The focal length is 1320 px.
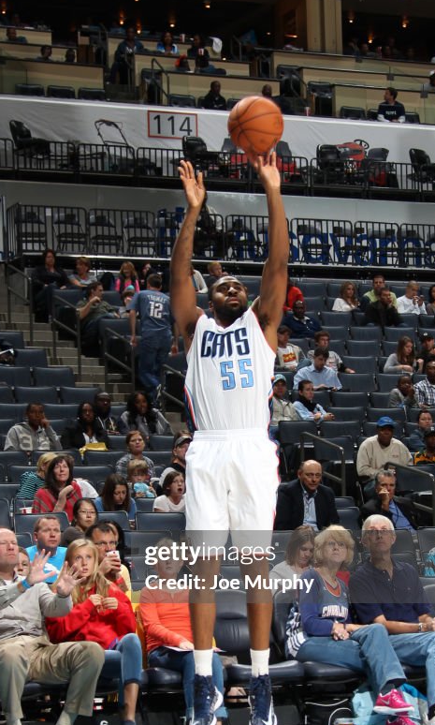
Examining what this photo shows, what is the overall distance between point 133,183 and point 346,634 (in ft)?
48.4

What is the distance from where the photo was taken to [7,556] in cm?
764

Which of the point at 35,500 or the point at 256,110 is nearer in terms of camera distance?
the point at 256,110

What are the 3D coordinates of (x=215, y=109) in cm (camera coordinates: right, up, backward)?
(-3, 452, -2376)

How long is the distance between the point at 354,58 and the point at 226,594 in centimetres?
2049

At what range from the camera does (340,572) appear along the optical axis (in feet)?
27.2

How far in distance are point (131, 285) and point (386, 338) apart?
3.41 meters

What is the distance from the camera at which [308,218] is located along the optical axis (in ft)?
72.0

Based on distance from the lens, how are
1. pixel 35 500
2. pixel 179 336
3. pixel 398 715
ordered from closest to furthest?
pixel 398 715 → pixel 35 500 → pixel 179 336

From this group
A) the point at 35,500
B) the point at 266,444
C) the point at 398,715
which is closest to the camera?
the point at 266,444

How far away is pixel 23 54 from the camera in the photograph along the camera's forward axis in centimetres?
2426

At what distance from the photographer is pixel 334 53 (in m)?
27.5

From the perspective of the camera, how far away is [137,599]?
8.53 metres

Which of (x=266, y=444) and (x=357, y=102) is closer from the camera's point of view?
(x=266, y=444)

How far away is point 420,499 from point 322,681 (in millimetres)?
4564

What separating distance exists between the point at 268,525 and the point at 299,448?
22.4 feet

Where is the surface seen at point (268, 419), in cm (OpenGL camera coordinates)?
(24, -27, -618)

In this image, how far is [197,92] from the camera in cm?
2456

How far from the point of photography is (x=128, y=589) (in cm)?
840

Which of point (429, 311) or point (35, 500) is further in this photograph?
point (429, 311)

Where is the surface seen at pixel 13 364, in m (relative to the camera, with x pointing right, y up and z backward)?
(-2.24, -0.03, -14.55)

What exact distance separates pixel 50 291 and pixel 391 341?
4419 mm

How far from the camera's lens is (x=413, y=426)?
14210mm
